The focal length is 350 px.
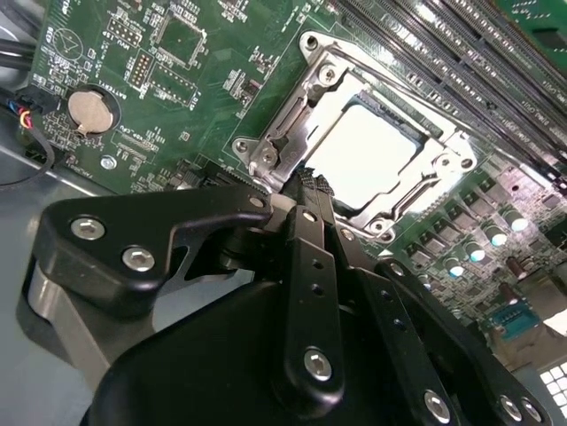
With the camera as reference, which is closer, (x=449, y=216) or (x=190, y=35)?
(x=190, y=35)

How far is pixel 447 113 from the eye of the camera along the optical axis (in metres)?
0.156

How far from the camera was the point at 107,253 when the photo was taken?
0.068 metres

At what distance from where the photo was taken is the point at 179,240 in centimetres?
8.6

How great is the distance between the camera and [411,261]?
0.677 feet

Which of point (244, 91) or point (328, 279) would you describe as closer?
point (328, 279)

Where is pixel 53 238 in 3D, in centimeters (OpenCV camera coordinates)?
(-4.3, 0.5, 6.5)

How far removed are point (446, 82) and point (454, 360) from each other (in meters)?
0.111

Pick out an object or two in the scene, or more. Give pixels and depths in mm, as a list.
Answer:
- cpu cover (291, 114): 154 mm

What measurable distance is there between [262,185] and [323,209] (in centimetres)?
5.2

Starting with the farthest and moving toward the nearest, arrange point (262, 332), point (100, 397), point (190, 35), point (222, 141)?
point (222, 141) → point (190, 35) → point (262, 332) → point (100, 397)

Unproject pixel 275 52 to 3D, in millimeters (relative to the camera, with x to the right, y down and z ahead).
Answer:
(-2, -66, 146)

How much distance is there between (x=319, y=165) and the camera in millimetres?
166

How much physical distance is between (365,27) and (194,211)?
4.03 inches

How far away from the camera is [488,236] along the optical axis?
0.617 ft

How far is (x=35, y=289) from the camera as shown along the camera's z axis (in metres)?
0.071

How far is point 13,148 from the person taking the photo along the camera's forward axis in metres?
0.170

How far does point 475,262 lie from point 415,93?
112 mm
